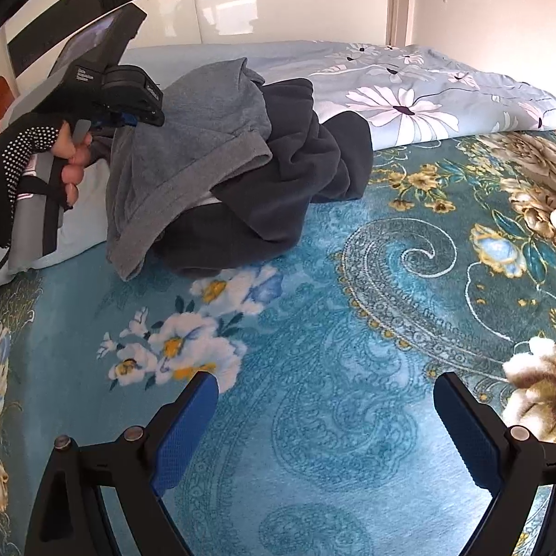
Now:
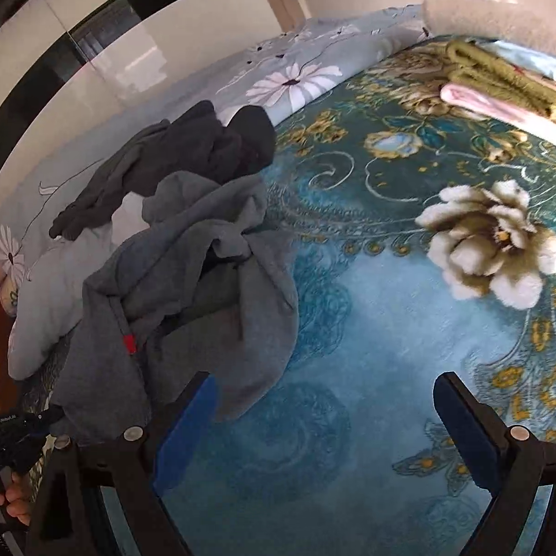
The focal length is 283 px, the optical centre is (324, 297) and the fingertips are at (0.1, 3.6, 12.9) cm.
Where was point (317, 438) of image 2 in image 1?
out of view
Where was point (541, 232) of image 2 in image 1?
out of view
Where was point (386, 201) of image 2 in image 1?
[481, 327]
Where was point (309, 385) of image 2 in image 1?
[341, 512]
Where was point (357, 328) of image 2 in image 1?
[413, 470]
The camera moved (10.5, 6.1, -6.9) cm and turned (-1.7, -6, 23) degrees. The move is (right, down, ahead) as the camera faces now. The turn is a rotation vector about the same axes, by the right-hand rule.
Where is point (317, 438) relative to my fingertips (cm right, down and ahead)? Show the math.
In image 1: out of view, so can't triangulate
Depth: about 21.1 cm
Right of the camera: about -0.6 cm
Down from the camera: about 11.5 cm
From the fingertips = (right, down, depth) - fingertips = (-0.6, 11.5, 21.1) - (0.1, 3.6, 12.9) = (-0.7, 7.9, 8.2) cm
Between the fingers? no
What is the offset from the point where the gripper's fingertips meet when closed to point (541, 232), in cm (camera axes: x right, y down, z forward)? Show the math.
In image 1: out of view, so can't triangulate
Depth: about 21.6 cm
Right of the camera: about 21.6 cm
Down from the camera: about -6.5 cm
From the fingertips = (right, down, depth) - fingertips = (21.6, -6.5, 21.6) - (0.1, 3.6, 12.9) = (21.5, -10.1, 8.7) cm
Between the fingers? no
